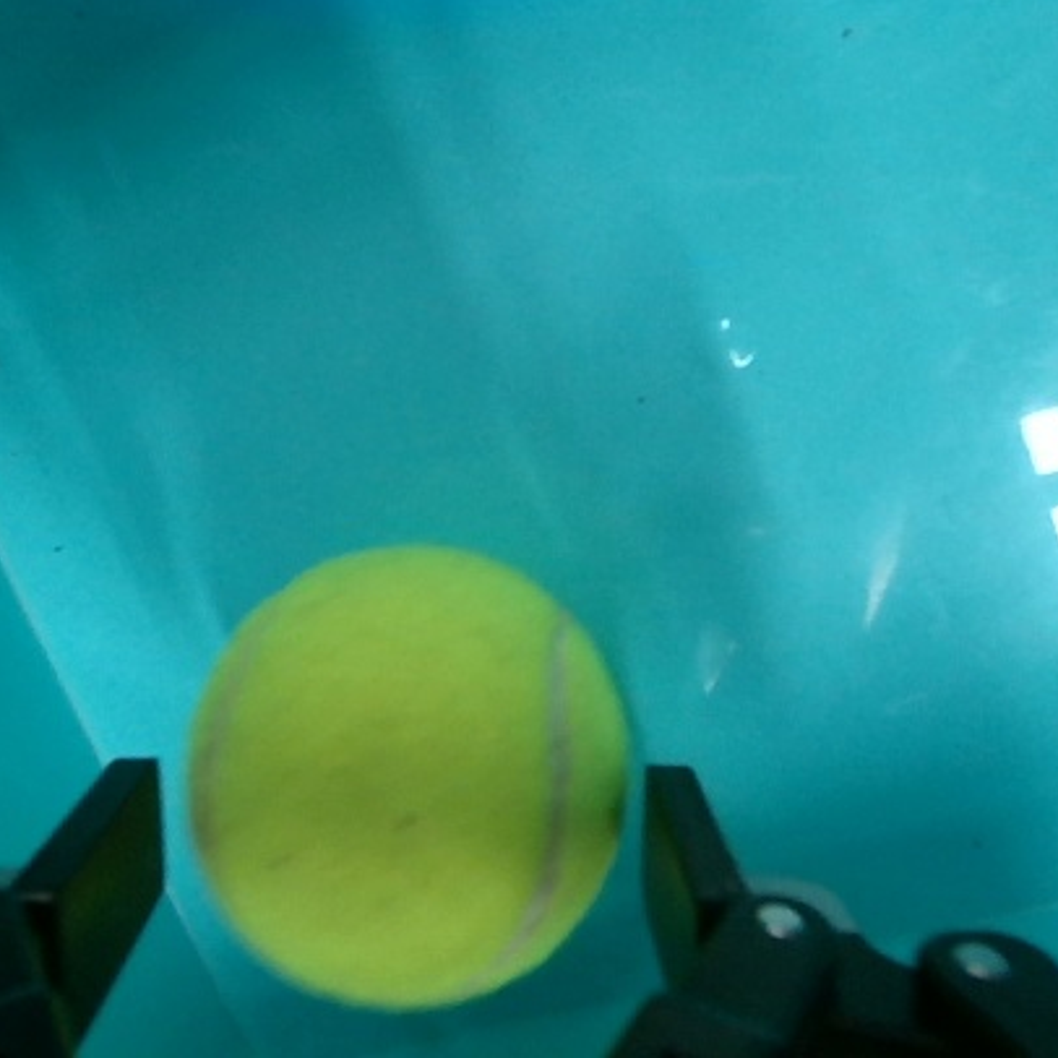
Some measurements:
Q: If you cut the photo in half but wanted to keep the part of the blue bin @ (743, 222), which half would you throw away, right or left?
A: Left
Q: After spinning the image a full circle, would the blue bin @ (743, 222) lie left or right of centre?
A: Right
